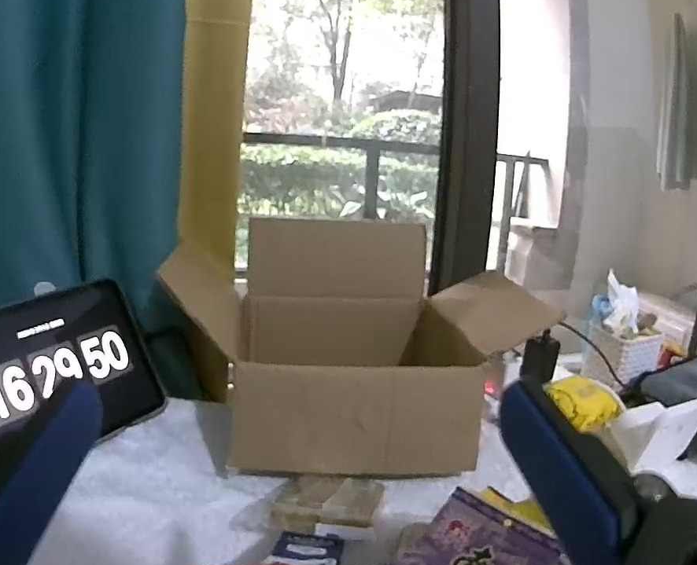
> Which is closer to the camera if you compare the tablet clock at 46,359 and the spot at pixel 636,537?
The spot at pixel 636,537.
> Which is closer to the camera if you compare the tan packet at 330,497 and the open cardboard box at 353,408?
The tan packet.
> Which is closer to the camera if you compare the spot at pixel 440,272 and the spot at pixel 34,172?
The spot at pixel 34,172.
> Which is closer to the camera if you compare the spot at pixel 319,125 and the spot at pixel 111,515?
The spot at pixel 111,515.
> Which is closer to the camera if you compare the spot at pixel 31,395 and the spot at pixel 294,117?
The spot at pixel 31,395.
